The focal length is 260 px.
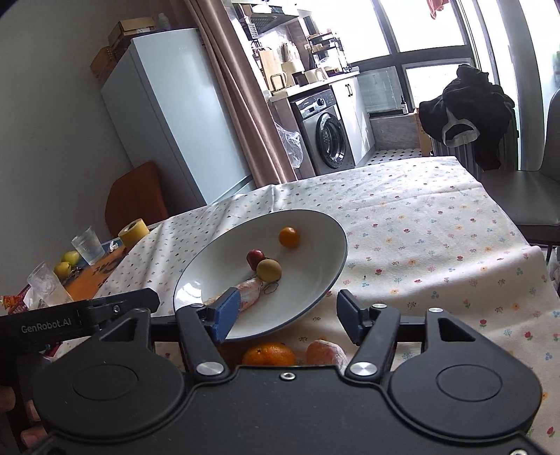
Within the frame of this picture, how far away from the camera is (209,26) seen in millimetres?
967

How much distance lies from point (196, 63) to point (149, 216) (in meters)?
0.756

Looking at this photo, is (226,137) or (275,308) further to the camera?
(226,137)

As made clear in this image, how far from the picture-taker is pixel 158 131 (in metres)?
0.972

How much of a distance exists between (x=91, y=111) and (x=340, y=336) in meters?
1.574

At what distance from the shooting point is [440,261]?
0.751 ft

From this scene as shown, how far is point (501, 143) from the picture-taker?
0.771 meters

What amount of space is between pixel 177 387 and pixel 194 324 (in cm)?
3.4

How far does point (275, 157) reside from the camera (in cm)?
134.5

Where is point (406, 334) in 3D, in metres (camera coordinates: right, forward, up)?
(0.044, 0.084, -0.038)

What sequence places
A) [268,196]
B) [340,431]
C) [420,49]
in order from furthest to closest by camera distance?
1. [420,49]
2. [268,196]
3. [340,431]

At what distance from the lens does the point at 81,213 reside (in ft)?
3.478

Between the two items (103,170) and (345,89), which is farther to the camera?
(345,89)

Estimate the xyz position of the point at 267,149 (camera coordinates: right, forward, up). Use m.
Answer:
(-0.099, 1.300, 0.420)

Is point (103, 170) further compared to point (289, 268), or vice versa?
point (103, 170)

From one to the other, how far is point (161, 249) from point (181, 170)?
669 millimetres

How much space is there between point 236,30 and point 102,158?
3.250 ft

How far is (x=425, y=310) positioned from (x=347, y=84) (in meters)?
2.432

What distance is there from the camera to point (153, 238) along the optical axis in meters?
0.560

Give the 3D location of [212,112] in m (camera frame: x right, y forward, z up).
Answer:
(-0.351, 1.102, 0.554)

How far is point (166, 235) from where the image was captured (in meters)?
0.538

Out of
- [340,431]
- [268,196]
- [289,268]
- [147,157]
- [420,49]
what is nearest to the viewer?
[340,431]

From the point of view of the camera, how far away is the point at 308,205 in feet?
1.423
